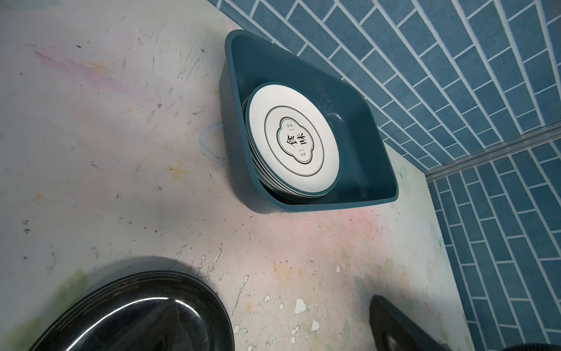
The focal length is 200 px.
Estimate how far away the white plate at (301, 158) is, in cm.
28.3
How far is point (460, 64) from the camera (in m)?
0.45
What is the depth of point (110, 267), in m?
0.18
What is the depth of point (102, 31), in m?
0.24
